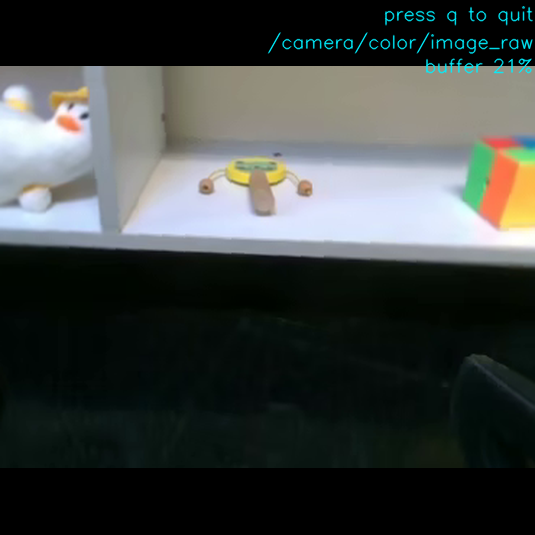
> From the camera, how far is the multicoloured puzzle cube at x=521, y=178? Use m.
Roughly 0.312m
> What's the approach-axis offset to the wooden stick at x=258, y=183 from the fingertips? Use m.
Roughly 0.265m
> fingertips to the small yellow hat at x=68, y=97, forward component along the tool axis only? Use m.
Roughly 0.264m
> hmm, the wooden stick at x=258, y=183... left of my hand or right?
Right
